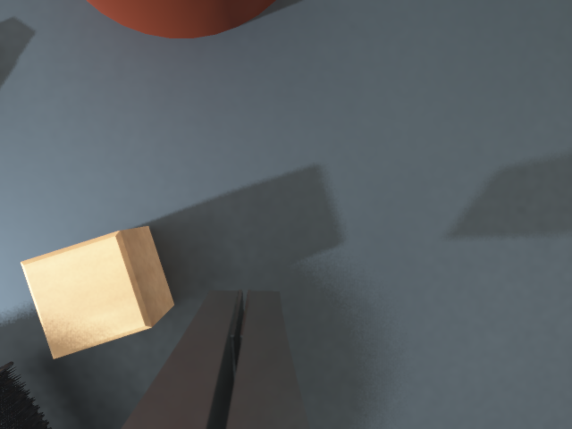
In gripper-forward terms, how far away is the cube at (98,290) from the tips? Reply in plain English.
Around 8 mm forward.
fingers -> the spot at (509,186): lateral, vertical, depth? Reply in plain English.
Move the gripper 80 mm right, 13 mm up and 49 mm forward.
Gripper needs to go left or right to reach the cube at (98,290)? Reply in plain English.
My answer: left.
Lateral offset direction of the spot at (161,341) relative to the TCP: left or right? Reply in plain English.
My answer: left.
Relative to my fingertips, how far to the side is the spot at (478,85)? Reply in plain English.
For the spot at (478,85): 69 mm right.
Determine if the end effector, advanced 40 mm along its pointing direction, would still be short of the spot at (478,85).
yes
